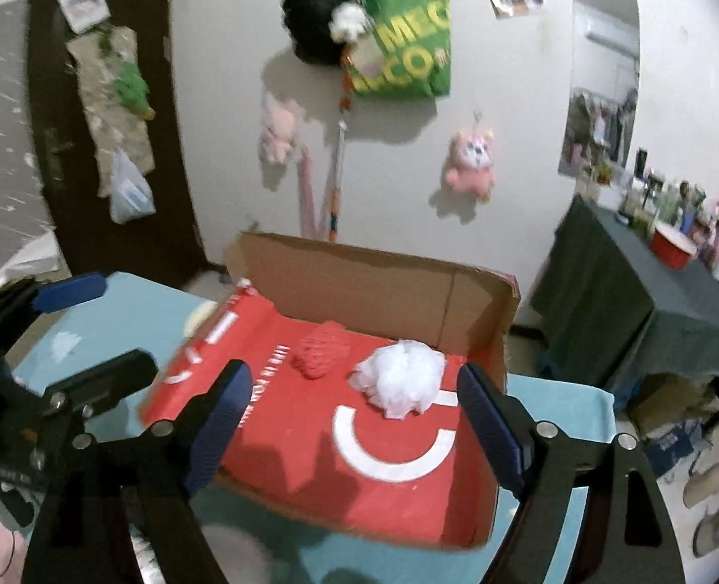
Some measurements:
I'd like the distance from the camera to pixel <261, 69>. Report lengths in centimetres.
About 99.6 centimetres
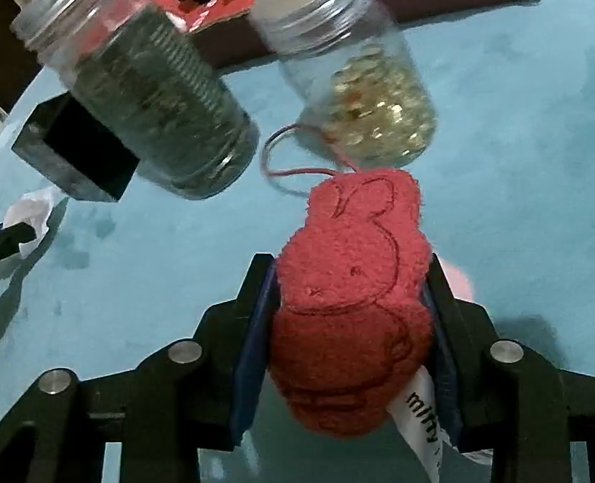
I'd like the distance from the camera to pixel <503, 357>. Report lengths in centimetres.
About 7.5 centimetres
